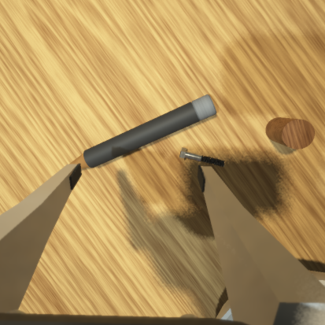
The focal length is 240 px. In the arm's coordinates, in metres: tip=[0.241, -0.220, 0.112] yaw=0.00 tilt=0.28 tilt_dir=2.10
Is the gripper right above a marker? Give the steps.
Marker: at (148, 132)
Spot straight below the gripper: (155, 151)
Error right in the image ≈ -0.004 m
Error up in the image ≈ 0.018 m
Image right, in the arm's axes = (cos(yaw), sin(yaw)) = (cos(0.00), sin(0.00)) = (1.000, 0.000)
Image up, in the arm's axes = (-sin(yaw), cos(yaw)) = (0.000, 1.000)
Move = error right × image right + error up × image up = -0.004 × (1.000, 0.000) + 0.018 × (0.000, 1.000) = (-0.004, 0.018) m
New position = tip + move = (0.241, -0.220) + (-0.004, 0.018) = (0.237, -0.202) m
Distance to move = √((-0.004)² + 0.018²) = 0.018 m
Lined up (within 0.02 m)? 0.018 < 0.02, so yes
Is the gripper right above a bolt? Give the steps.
Bolt: at (200, 157)
Spot straight below the gripper: (155, 151)
Error right in the image ≈ 0.039 m
Error up in the image ≈ -0.003 m
Image right, in the arm's axes = (cos(yaw), sin(yaw)) = (cos(0.00), sin(0.00)) = (1.000, 0.000)
Image up, in the arm's axes = (-sin(yaw), cos(yaw)) = (0.000, 1.000)
Move = error right × image right + error up × image up = 0.039 × (1.000, 0.000) + (-0.003) × (0.000, 1.000) = (0.039, -0.003) m
New position = tip + move = (0.241, -0.220) + (0.039, -0.003) = (0.280, -0.223) m
Distance to move = √(0.039² + (-0.003)²) = 0.039 m
Lined up (within 0.02 m)? 0.039 ≥ 0.02, so no
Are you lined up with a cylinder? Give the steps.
Cylinder: at (290, 132)
Spot straight below the gripper: (155, 151)
Error right in the image ≈ 0.096 m
Error up in the image ≈ 0.023 m
Image right, in the arm's axes = (cos(yaw), sin(yaw)) = (cos(0.00), sin(0.00)) = (1.000, 0.000)
Image up, in the arm's axes = (-sin(yaw), cos(yaw)) = (0.000, 1.000)
Move = error right × image right + error up × image up = 0.096 × (1.000, 0.000) + 0.023 × (0.000, 1.000) = (0.096, 0.023) m
New position = tip + move = (0.241, -0.220) + (0.096, 0.023) = (0.337, -0.197) m
Distance to move = √(0.096² + 0.023²) = 0.099 m
Lined up (within 0.02 m)? 0.099 ≥ 0.02, so no
